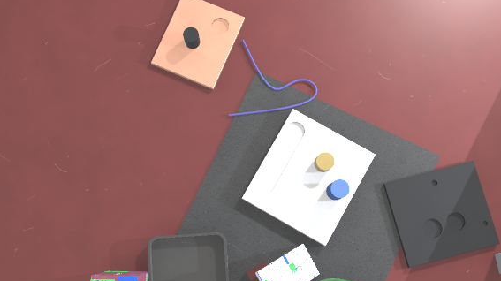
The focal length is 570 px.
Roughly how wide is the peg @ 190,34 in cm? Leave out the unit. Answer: 2.4
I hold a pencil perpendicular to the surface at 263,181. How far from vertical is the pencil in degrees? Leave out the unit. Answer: 1
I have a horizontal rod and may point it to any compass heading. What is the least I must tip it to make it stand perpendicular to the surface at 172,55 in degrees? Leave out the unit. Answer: 90
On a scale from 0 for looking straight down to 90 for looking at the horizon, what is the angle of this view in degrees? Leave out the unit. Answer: 10
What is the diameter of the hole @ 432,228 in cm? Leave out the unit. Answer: 3.0
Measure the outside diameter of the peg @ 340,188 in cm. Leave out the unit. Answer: 2.7
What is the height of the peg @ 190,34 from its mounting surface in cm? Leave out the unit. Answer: 3.3
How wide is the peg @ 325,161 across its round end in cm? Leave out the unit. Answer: 2.7
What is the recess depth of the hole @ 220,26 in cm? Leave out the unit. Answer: 0.5
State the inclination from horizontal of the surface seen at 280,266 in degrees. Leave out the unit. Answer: 41
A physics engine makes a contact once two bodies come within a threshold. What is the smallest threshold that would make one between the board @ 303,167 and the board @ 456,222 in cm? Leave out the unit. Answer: 3.4
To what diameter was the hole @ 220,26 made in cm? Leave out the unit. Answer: 2.8
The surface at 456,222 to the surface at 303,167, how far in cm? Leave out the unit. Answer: 25.0
